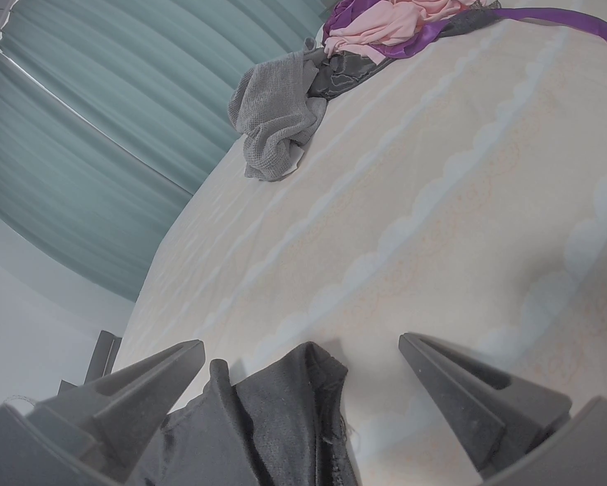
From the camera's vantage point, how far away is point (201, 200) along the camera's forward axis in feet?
2.569

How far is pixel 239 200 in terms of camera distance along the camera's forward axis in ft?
1.179

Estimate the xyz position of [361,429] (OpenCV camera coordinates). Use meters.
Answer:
(0.026, 0.082, 0.075)

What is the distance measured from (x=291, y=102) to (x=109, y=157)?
5.505 ft

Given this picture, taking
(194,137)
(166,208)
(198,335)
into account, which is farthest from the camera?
(166,208)

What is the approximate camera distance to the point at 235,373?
5.75 inches

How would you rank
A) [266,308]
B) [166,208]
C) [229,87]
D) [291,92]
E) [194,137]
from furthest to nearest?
[166,208]
[194,137]
[229,87]
[291,92]
[266,308]

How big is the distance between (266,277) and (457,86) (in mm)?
232

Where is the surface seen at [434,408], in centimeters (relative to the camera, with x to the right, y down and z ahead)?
(5.0, 6.3, 6.2)

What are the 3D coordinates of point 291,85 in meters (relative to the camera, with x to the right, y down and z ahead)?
(-0.016, -0.238, 0.280)

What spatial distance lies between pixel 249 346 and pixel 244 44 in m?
1.553

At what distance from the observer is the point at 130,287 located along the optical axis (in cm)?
189.8

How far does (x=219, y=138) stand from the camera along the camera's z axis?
1301mm

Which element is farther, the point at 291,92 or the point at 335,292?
the point at 291,92

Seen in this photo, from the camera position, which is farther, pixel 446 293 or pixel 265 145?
pixel 265 145

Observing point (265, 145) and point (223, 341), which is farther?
point (265, 145)

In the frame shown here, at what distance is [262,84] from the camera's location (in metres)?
0.263

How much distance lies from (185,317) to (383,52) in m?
0.482

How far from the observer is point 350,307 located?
0.114 m

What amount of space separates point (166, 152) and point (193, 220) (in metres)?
1.018

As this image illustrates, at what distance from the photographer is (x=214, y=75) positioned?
1050mm

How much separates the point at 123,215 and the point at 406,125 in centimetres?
202.8

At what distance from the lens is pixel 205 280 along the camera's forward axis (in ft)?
0.933
